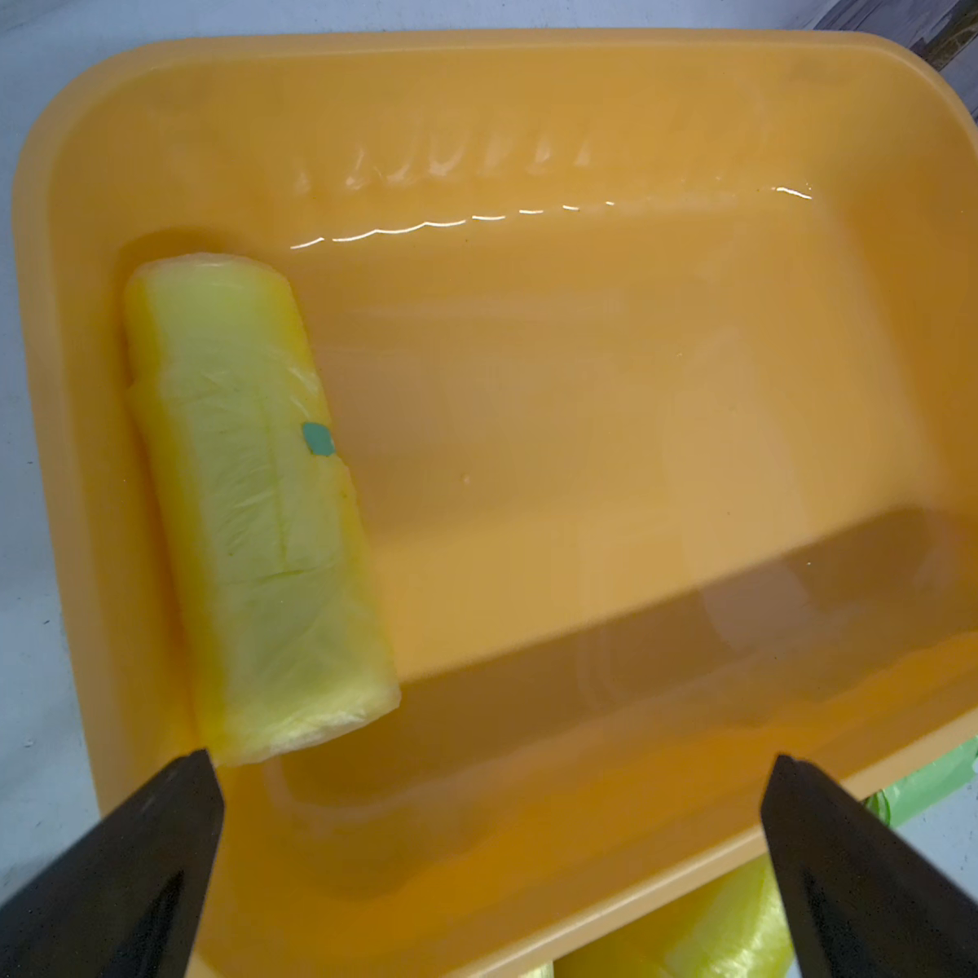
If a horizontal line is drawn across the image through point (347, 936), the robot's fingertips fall above it.
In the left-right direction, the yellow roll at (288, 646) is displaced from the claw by 2.4 in left.
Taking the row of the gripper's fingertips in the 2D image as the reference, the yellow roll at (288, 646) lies above it.
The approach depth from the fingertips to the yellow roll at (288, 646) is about 2.0 in.
